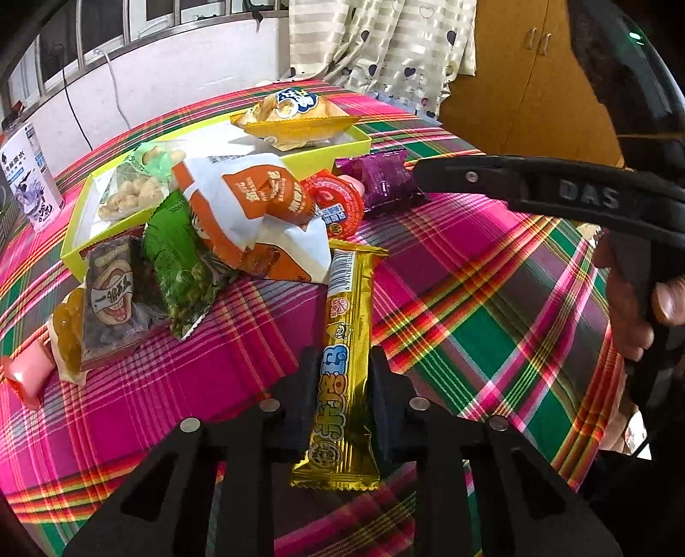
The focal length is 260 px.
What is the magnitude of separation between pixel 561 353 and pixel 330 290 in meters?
0.171

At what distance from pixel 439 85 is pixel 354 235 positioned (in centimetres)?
96.4

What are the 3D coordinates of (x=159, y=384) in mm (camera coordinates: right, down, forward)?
(-98, 52, 110)

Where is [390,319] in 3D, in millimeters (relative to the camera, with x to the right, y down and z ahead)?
(28, 18, 146)

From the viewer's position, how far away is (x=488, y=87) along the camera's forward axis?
2.109ft

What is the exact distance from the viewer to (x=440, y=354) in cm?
13.6

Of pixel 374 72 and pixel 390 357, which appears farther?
pixel 374 72

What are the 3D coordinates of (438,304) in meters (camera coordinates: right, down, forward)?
(0.060, 0.010, 0.154)

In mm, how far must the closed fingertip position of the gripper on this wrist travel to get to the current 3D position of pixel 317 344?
14

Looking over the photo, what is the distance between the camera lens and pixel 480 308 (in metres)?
0.155

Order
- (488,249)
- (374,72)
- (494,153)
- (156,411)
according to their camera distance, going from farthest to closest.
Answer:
(494,153) > (374,72) > (488,249) > (156,411)

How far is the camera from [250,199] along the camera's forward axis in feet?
0.314

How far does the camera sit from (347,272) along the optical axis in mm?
136

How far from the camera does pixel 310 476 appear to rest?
0.082m

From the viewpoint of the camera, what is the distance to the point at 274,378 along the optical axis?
0.122m

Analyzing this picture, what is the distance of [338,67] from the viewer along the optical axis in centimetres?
56.7

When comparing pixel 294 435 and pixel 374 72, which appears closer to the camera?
pixel 294 435

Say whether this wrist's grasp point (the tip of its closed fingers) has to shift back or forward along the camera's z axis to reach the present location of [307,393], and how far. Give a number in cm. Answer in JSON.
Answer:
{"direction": "back", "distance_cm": 4.4}

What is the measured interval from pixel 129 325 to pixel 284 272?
9.8 centimetres

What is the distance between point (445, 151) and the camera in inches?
11.29

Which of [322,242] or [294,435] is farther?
[322,242]

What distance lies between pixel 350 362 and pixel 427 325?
0.197 feet

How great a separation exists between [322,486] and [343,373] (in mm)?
48

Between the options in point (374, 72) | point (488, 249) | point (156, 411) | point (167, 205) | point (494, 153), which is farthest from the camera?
point (494, 153)

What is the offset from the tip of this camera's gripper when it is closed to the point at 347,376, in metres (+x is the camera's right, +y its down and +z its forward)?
(0.003, 0.002, -0.026)

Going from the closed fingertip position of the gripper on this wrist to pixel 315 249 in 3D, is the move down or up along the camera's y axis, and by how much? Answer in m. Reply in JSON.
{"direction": "up", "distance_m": 0.056}

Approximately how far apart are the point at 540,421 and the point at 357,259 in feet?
0.496
